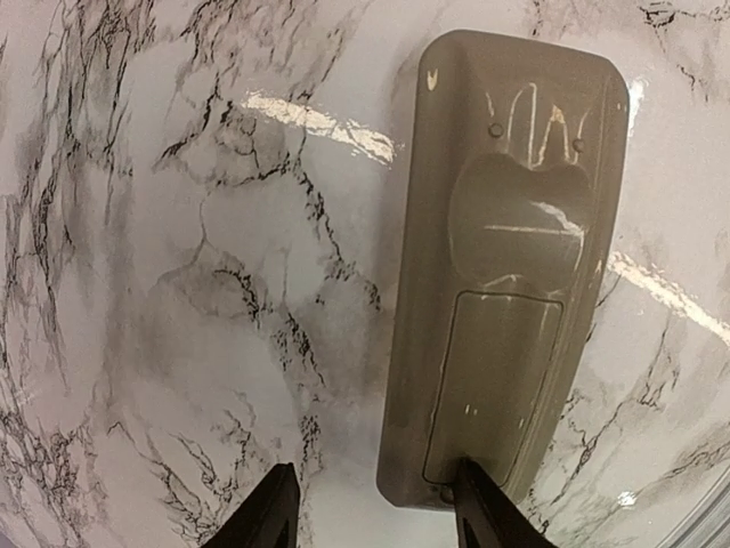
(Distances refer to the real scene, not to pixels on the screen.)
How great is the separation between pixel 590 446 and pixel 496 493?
0.061 metres

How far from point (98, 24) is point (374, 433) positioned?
176 mm

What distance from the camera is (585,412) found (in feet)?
0.349

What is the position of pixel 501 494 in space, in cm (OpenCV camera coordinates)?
(2.8, 4.6, 7.2)

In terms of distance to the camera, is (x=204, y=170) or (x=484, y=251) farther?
(x=204, y=170)

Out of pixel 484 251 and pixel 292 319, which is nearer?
pixel 484 251

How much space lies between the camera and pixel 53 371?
139mm

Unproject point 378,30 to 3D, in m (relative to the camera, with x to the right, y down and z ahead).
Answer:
(0.002, -0.066, 0.087)

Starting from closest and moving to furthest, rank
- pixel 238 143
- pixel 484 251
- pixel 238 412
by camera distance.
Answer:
pixel 484 251 < pixel 238 143 < pixel 238 412

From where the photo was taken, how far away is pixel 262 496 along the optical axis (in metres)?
0.074

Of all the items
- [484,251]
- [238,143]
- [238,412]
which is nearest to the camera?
[484,251]

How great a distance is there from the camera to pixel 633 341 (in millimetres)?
99

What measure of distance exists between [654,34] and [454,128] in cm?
7.6

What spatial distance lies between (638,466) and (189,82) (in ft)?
0.663

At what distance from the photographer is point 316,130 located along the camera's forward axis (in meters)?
0.096

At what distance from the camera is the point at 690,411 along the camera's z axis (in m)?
0.101

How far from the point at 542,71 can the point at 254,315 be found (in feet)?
0.329

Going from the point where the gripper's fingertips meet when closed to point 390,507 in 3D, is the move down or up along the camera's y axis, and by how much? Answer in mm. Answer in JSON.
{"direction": "down", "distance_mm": 31}

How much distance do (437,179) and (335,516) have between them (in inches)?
5.06

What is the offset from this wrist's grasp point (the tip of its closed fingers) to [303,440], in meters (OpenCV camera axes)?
(-0.024, 0.001, 0.030)

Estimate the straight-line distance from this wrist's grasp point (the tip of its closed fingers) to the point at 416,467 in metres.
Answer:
0.012

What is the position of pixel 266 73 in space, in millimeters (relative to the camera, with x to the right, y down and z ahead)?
(-29, -58, 94)

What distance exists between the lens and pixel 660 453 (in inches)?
4.20

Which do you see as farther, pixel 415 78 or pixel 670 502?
pixel 670 502

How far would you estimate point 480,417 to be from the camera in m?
0.086

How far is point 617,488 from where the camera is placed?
0.113 m

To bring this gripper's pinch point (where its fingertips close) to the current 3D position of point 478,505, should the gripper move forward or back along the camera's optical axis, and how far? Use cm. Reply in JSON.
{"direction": "back", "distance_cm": 2.3}
